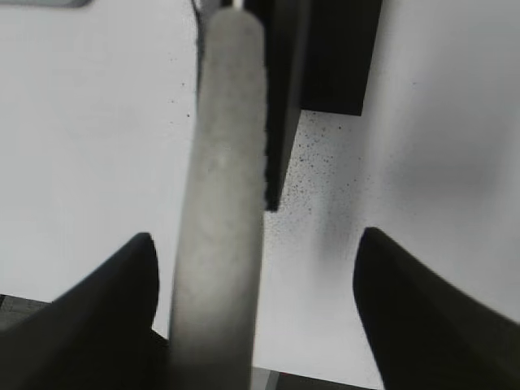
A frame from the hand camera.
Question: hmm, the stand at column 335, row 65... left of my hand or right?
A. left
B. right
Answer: B

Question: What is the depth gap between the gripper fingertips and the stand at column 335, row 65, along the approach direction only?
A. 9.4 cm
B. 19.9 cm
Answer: A

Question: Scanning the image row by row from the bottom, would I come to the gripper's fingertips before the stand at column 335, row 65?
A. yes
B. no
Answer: A

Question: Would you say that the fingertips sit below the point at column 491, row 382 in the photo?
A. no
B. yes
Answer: A

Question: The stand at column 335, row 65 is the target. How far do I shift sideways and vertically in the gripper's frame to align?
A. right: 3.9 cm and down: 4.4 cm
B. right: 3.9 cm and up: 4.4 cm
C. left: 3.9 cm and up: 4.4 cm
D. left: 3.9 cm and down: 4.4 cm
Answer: B

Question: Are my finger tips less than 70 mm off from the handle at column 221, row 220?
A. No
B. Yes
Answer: B

